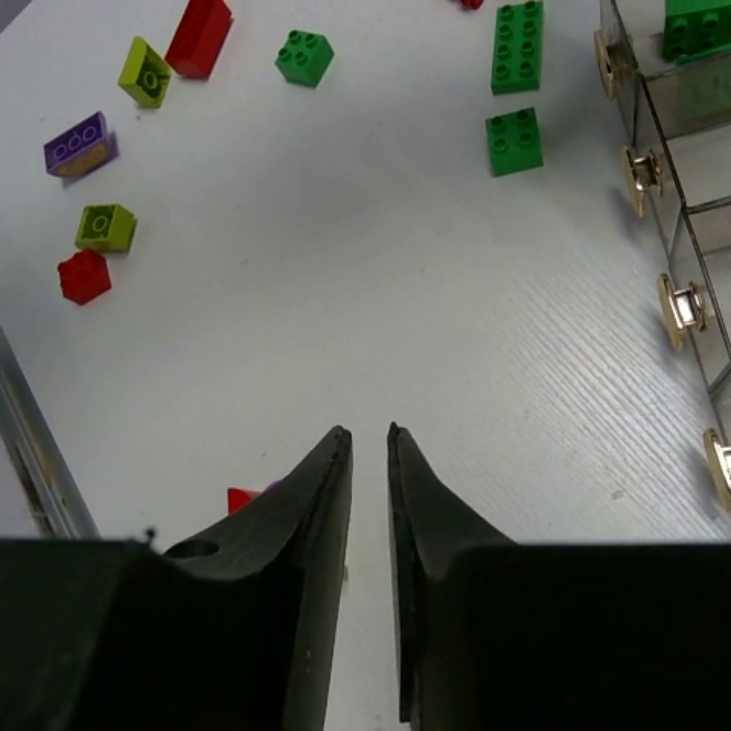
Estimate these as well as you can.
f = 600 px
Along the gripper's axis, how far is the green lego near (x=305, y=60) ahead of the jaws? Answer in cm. approximately 38.1 cm
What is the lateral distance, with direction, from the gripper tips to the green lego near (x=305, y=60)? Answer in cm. 6.3 cm left
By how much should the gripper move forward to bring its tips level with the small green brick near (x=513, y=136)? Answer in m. approximately 0.270 m
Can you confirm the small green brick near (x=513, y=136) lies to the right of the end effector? yes
